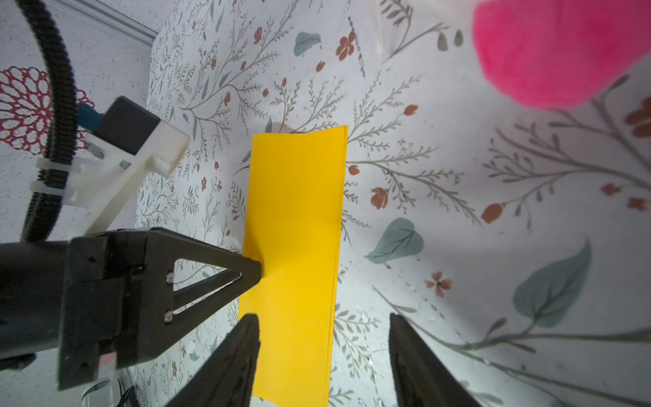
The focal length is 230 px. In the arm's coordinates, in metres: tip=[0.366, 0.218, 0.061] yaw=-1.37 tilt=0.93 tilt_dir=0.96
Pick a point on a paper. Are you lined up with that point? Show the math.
Paper: at (295, 229)
Where the gripper would land, going straight down: (375, 303)
Error right in the picture ≈ -0.062 m
Error up in the picture ≈ 0.039 m
Picture right, in the arm's axes = (cos(yaw), sin(yaw)) = (cos(-1.37), sin(-1.37)) = (0.199, -0.980)
Picture up, in the arm's axes = (-sin(yaw), cos(yaw)) = (0.980, 0.199)
Move = error right × picture right + error up × picture up = -0.062 × (0.199, -0.980) + 0.039 × (0.980, 0.199) = (0.026, 0.069) m
New position = tip + move = (0.366, 0.218) + (0.026, 0.069) = (0.392, 0.287) m
Length of the move = √(0.026² + 0.069²) = 0.074 m
Lined up (within 0.02 m)? 0.074 ≥ 0.02, so no
